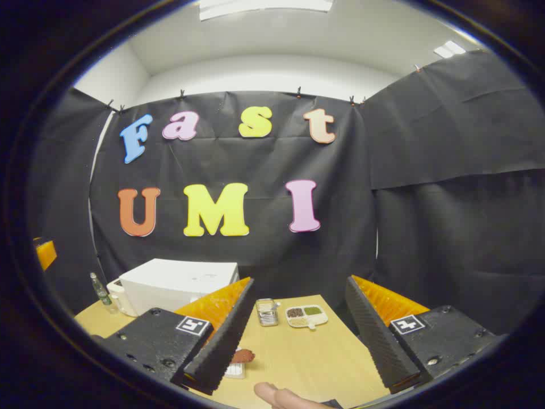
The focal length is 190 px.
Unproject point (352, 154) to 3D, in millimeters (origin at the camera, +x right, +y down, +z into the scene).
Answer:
(471, -344, 980)

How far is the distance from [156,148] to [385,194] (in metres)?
1.34

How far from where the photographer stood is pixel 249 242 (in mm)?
925

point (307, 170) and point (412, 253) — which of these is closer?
point (412, 253)

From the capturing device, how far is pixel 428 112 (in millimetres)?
469

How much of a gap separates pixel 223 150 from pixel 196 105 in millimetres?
438

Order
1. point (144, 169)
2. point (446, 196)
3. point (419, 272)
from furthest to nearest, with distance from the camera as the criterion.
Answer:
point (144, 169), point (419, 272), point (446, 196)

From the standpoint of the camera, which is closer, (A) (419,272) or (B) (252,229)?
(A) (419,272)

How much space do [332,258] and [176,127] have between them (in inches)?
50.01

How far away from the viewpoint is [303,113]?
1002mm

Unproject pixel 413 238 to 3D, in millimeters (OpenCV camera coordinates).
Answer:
(649, 179, 647)

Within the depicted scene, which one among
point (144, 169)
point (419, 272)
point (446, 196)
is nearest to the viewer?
point (446, 196)

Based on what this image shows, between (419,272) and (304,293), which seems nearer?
(419,272)

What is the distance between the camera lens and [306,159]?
98.1cm

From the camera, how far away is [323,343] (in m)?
0.41

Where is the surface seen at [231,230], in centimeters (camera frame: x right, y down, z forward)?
(-21.5, 15.1, 92.8)

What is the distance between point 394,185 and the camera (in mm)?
770

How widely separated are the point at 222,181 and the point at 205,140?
30.3cm

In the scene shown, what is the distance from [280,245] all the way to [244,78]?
4.350 ft

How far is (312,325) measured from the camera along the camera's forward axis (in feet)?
1.73

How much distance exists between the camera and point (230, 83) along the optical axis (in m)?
1.01

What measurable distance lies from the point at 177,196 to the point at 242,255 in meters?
0.51

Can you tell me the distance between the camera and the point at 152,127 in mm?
855
